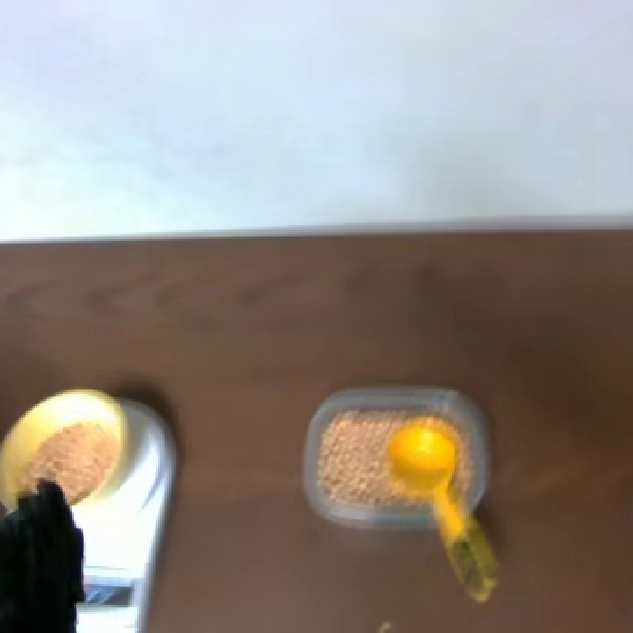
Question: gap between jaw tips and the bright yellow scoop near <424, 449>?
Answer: 44.8 cm, roughly.

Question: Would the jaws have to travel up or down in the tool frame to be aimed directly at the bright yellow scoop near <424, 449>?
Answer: Shift down.

